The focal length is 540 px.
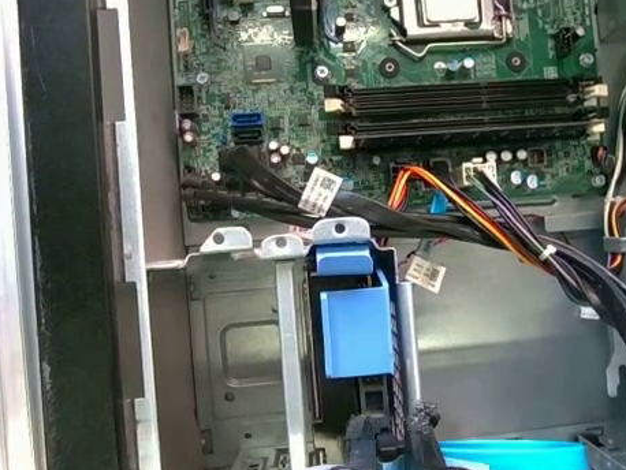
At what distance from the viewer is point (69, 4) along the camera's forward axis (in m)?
0.147

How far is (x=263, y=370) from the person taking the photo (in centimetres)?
31.6

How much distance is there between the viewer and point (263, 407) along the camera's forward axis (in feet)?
1.035

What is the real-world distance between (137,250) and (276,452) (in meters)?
0.195

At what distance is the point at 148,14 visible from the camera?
0.261 m

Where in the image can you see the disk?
(354, 328)

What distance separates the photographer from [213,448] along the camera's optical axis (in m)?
0.313

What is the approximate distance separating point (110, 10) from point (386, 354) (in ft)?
0.411

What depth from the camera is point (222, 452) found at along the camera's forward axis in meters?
0.312

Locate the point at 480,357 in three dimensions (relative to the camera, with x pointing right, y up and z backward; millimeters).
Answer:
(101, -74, -320)

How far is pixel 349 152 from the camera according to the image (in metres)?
0.303

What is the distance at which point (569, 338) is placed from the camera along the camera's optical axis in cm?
32.1

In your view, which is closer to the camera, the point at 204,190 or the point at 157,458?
the point at 157,458

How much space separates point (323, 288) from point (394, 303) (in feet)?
0.082

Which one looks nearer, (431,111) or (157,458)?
(157,458)

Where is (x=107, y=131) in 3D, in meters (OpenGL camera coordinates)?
(-0.055, 0.028, -0.151)

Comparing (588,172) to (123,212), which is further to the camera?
(588,172)
